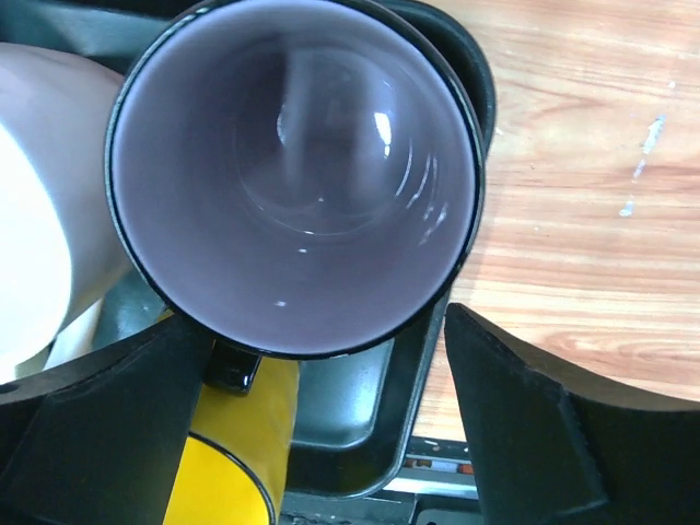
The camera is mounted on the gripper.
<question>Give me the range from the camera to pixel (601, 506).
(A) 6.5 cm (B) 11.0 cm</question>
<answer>A</answer>
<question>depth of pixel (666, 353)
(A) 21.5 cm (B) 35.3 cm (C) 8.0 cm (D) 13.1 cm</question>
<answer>A</answer>
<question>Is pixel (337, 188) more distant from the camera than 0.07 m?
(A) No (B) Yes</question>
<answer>B</answer>
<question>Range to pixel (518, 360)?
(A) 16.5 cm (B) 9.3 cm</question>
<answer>B</answer>
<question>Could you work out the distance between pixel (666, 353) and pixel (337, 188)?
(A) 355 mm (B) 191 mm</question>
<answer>B</answer>
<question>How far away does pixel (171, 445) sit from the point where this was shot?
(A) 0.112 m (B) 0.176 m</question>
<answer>A</answer>
